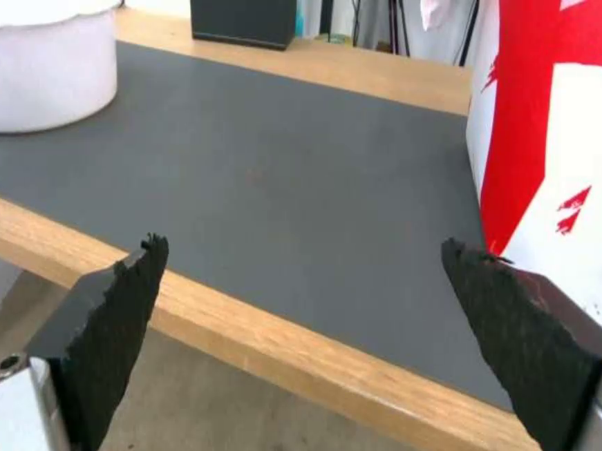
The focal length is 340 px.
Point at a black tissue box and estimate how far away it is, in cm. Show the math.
Pixel: (256, 23)
Endpoints: (191, 25), (294, 25)
Apparent span = 294 - 191 = 103 px
Real span ≈ 21.5 cm
Distance = focal length × real span / apparent span = 340 × 21.5 / 103 = 71.0 cm
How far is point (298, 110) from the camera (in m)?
0.49
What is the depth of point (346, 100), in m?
0.52
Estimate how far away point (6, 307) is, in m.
1.23
